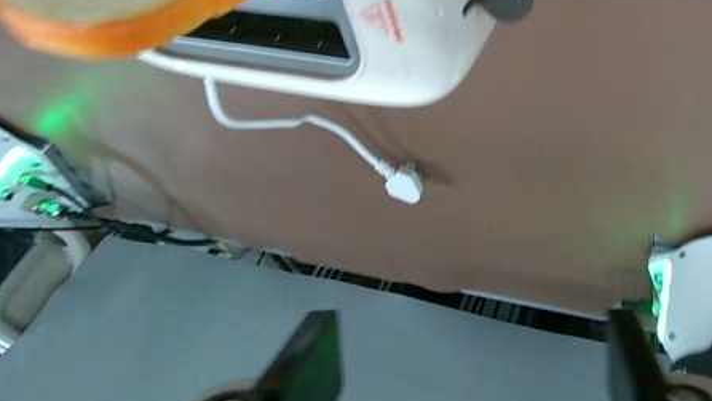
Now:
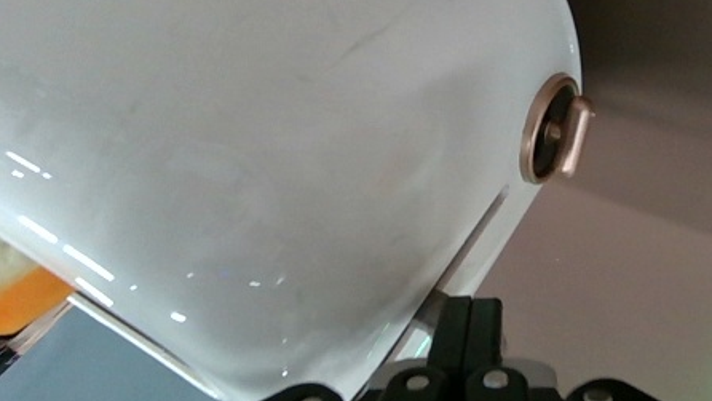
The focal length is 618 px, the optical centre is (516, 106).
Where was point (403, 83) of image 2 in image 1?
out of view
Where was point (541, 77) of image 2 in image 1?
out of view
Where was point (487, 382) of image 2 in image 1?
on the gripper
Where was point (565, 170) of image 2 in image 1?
out of view
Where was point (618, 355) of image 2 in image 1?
[585, 156]
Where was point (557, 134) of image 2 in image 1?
out of view
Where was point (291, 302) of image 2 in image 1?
out of view
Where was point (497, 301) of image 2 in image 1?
on the gripper
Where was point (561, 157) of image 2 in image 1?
out of view
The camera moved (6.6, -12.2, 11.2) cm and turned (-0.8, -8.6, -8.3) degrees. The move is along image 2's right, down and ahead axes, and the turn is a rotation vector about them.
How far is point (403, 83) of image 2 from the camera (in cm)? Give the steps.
Same point in image 1: out of view, so can't triangulate
Depth by eye ~ 16.1 cm
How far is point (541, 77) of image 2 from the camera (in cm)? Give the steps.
Same point in image 1: out of view, so can't triangulate
Depth by eye ~ 20.3 cm
